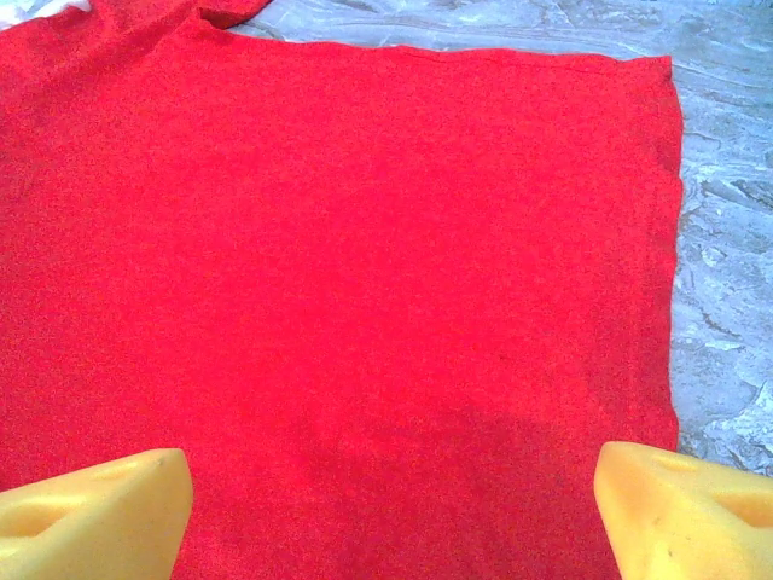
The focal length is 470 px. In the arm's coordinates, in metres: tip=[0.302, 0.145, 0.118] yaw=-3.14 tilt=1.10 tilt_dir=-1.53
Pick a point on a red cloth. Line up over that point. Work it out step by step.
Red cloth: at (366, 278)
Where the gripper would land: (416, 551)
Gap right in the picture ≈ -0.020 m
Gap up in the picture ≈ 0.124 m
Picture right, in the arm's axes = (cos(yaw), sin(yaw)) = (cos(-3.14), sin(-3.14)) = (-1.000, -0.002)
Picture up, in the arm's axes = (-sin(yaw), cos(yaw)) = (0.002, -1.000)
Move = gap right × picture right + gap up × picture up = -0.020 × (-1.000, -0.002) + 0.124 × (0.002, -1.000) = (0.020, -0.124) m
Goal = tip + move = (0.302, 0.145) + (0.020, -0.124) = (0.322, 0.021) m
Distance to move = √(0.020² + (-0.124)²) = 0.126 m
Lined up before moving (within 0.02 m)? 0.126 ≥ 0.02, so no
